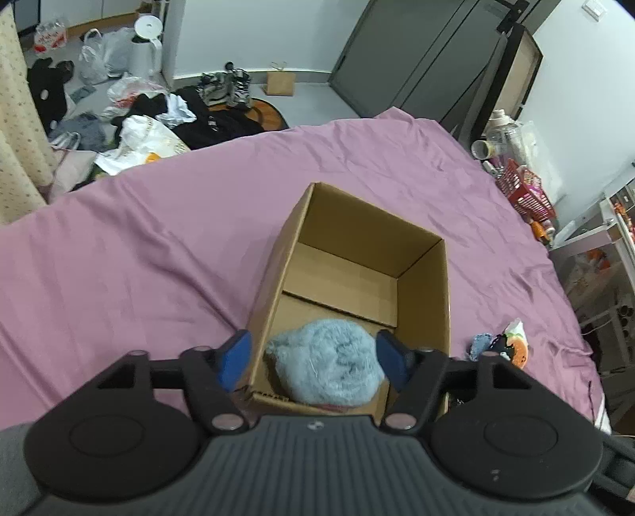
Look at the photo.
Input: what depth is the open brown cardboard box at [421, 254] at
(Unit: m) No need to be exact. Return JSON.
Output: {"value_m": 0.32}
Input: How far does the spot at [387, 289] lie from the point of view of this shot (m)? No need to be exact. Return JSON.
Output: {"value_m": 0.35}
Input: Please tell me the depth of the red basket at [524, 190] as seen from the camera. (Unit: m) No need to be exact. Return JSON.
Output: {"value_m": 0.59}
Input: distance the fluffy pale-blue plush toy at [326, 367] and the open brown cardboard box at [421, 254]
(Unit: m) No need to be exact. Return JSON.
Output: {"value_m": 0.17}
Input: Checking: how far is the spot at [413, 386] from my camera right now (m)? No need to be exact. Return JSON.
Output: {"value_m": 0.08}
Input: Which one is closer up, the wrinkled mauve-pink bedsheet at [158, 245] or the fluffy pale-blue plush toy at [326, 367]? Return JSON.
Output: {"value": "fluffy pale-blue plush toy"}
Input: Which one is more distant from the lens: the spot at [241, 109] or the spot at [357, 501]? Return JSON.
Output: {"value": "spot at [241, 109]"}
